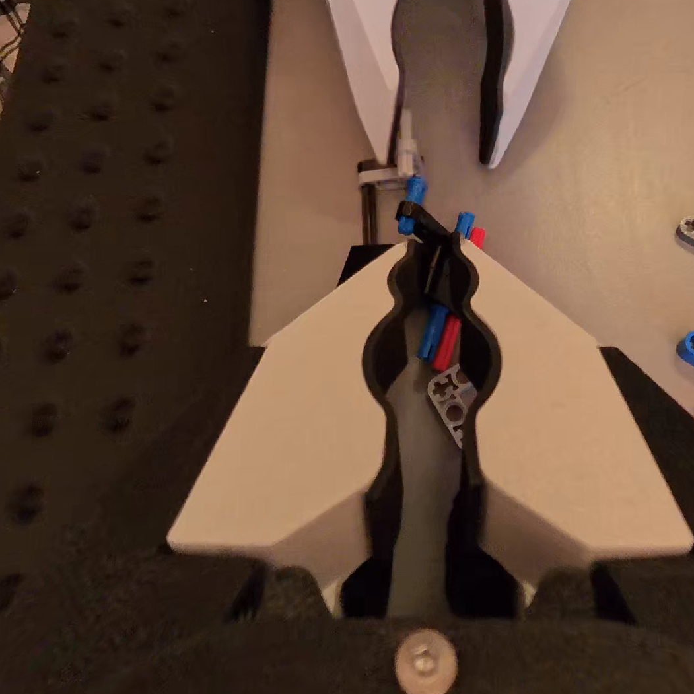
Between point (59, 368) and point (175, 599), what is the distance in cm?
12.8

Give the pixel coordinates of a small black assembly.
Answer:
[440,266]

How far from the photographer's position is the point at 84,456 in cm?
16.4

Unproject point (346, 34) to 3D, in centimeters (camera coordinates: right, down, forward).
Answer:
(0.1, -8.7, 14.0)

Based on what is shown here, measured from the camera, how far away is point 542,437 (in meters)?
0.07

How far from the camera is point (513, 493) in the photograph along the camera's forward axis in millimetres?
69

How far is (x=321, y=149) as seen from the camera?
0.633 ft

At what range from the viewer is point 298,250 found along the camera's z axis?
0.607 feet

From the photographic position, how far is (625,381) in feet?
0.27

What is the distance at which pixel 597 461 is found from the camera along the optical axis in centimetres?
7.1

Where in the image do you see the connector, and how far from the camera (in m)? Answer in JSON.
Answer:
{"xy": [407, 158], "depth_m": 0.160}

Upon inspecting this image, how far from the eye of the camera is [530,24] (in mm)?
135

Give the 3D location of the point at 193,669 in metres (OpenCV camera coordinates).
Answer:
(-0.013, 0.029, 0.055)
